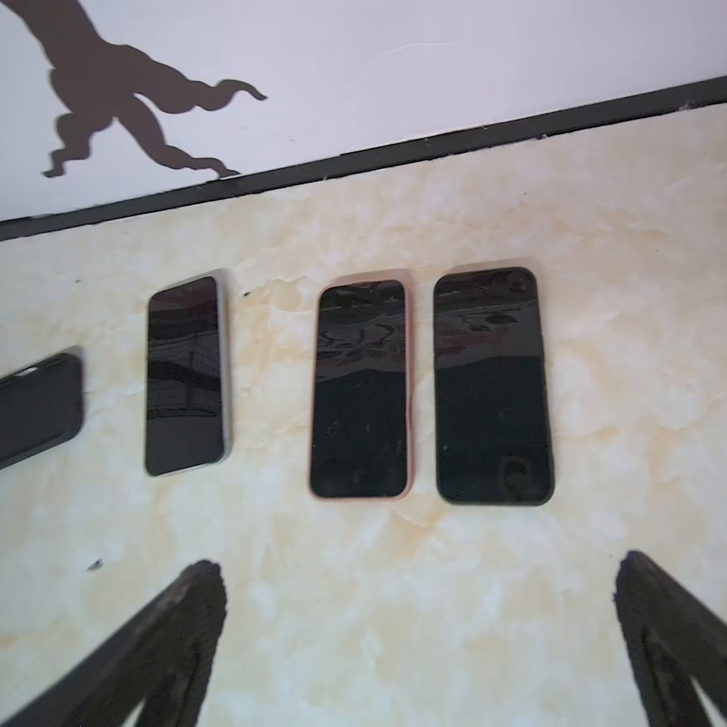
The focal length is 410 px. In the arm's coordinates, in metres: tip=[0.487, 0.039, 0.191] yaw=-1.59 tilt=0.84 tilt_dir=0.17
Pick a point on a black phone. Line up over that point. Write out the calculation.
Black phone: pixel (186, 430)
Going straight down, the gripper lands at: (472, 532)
Gap right in the picture ~ -0.214 m
Gap up in the picture ~ 0.067 m
Picture right, in the arm's axes = (cos(yaw), sin(yaw)) = (cos(-1.59), sin(-1.59)) = (-0.019, -1.000)
Picture up, in the arm's axes = (-sin(yaw), cos(yaw)) = (1.000, -0.019)
Move = gap right * picture right + gap up * picture up = -0.214 * (-0.019, -1.000) + 0.067 * (1.000, -0.019) = (0.071, 0.213) m
Goal = tip + move = (0.487, 0.039) + (0.071, 0.213) = (0.558, 0.252) m
Length of the move = sqrt(0.071**2 + 0.213**2) = 0.225 m
Lined up before moving (within 0.02 m)? 0.225 >= 0.02, so no
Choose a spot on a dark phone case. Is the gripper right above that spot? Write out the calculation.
Dark phone case: pixel (32, 404)
Going straight down, the gripper lands at: (472, 532)
Gap right in the picture ~ -0.379 m
Gap up in the picture ~ 0.094 m
Picture right, in the arm's axes = (cos(yaw), sin(yaw)) = (cos(-1.59), sin(-1.59)) = (-0.019, -1.000)
Picture up, in the arm's axes = (-sin(yaw), cos(yaw)) = (1.000, -0.019)
Move = gap right * picture right + gap up * picture up = -0.379 * (-0.019, -1.000) + 0.094 * (1.000, -0.019) = (0.101, 0.377) m
Goal = tip + move = (0.487, 0.039) + (0.101, 0.377) = (0.588, 0.416) m
Length of the move = sqrt(0.101**2 + 0.377**2) = 0.390 m
Lined up (within 0.02 m)? 0.390 >= 0.02, so no
